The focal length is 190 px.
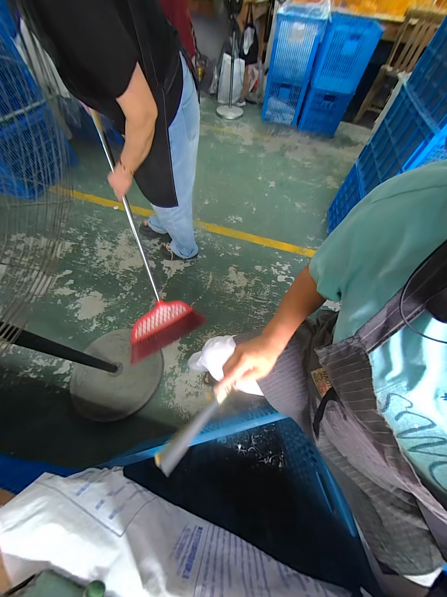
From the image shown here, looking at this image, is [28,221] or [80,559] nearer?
[80,559]

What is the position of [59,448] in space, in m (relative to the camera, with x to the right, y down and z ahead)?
(-0.685, 0.629, 0.794)

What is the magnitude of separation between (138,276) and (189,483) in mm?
1120

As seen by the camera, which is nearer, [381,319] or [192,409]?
[381,319]

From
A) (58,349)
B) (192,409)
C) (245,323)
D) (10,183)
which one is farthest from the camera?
(10,183)

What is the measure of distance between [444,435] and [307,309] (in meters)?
0.23

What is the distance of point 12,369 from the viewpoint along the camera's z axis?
0.99 m

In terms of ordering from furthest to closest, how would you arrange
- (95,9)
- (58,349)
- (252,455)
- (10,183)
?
(10,183) > (252,455) > (58,349) > (95,9)

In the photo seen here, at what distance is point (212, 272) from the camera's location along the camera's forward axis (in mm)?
1353

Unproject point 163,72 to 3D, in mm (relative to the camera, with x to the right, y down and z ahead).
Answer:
(-165, -617, 519)

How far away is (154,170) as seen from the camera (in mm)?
835

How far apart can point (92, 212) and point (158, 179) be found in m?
1.04

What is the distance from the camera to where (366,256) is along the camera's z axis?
214 mm

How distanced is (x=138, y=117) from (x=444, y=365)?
82.3 cm

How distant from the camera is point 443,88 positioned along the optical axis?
0.76m

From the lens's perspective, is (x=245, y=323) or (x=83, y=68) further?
(x=245, y=323)

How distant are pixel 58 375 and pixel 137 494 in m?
0.95

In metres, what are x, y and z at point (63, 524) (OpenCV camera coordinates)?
(-0.205, 0.288, 0.243)

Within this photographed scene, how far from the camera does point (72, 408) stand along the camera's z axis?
88.5 cm

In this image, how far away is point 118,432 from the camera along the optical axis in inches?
33.11

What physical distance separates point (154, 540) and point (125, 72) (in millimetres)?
931

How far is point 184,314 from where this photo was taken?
93.6 centimetres

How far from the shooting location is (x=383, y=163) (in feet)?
3.35
